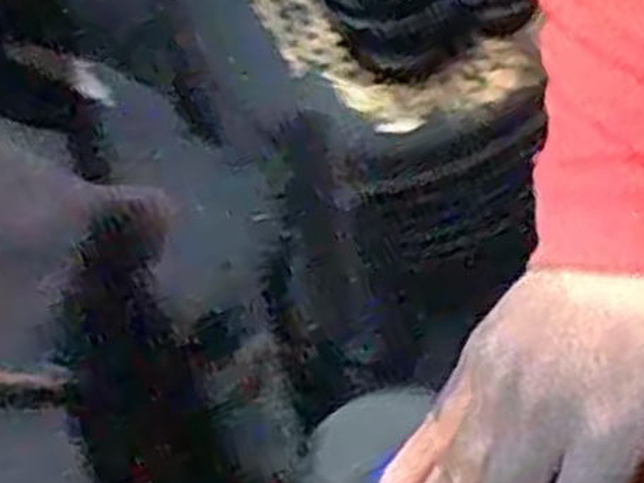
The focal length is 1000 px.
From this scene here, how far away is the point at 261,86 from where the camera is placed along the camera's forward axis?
30.08 inches

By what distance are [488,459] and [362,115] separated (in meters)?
0.442

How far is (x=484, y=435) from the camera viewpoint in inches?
13.64

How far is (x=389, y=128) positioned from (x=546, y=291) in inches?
15.88

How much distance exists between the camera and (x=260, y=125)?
748mm

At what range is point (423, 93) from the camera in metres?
0.750

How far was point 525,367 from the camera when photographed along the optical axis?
0.339 meters

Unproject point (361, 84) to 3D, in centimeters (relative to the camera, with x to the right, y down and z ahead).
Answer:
(3.1, -11.9, 75.7)

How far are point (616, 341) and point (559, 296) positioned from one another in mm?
27

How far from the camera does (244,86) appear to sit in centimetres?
76.5

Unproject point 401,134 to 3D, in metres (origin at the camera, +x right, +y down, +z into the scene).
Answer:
(0.061, -0.080, 0.743)

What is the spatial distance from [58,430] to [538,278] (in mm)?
167

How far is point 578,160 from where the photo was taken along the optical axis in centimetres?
36.4

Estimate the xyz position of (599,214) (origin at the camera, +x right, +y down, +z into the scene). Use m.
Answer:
(0.101, -0.009, 0.353)

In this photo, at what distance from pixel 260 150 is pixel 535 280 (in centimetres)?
40.6

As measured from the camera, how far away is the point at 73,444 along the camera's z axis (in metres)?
0.348

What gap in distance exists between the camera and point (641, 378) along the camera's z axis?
12.76 inches
